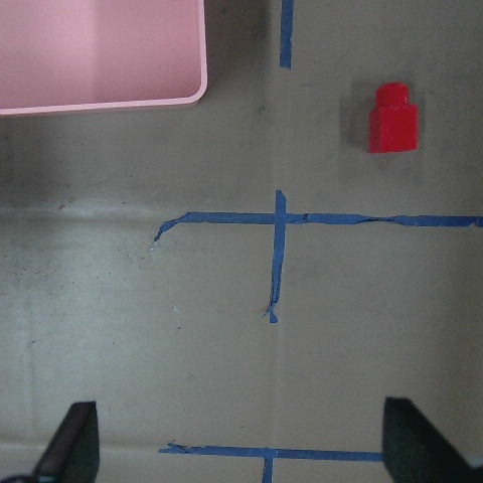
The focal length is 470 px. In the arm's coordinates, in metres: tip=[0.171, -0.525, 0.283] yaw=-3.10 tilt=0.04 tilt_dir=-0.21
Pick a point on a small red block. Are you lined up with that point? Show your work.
Small red block: at (394, 116)
Where the gripper would land: (230, 275)
Error right in the picture ≈ 0.137 m
Error up in the picture ≈ 0.136 m
Picture right, in the arm's axes = (cos(yaw), sin(yaw)) = (cos(-3.10), sin(-3.10)) = (-0.999, -0.042)
Picture up, in the arm's axes = (-sin(yaw), cos(yaw)) = (0.042, -0.999)
Move = error right · picture right + error up · picture up = 0.137 · (-0.999, -0.042) + 0.136 · (0.042, -0.999) = (-0.131, -0.142) m
Target = tip + move = (0.171, -0.525) + (-0.131, -0.142) = (0.040, -0.667) m
Length of the move = √((-0.131)² + (-0.142)²) = 0.193 m
Lined up (within 0.02 m)? 0.193 ≥ 0.02, so no
